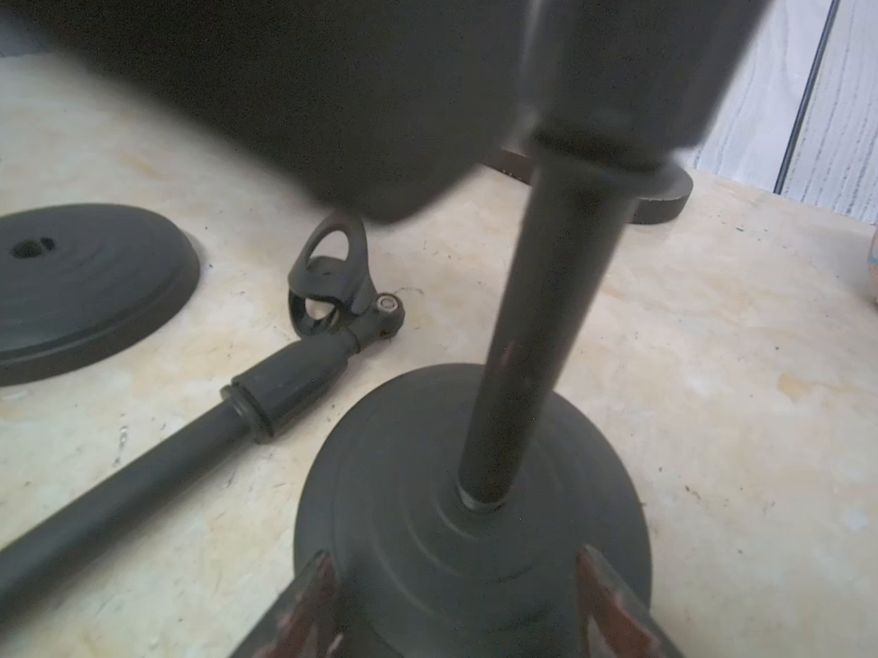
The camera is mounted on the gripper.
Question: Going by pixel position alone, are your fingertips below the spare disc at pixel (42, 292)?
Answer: Yes.

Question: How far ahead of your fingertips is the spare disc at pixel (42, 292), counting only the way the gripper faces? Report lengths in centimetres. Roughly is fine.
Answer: ~9 centimetres.

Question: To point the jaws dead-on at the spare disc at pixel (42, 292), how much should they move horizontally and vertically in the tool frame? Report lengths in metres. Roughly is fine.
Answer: Left: 0.17 metres / up: 0.03 metres.

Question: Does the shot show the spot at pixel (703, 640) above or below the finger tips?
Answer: Below.

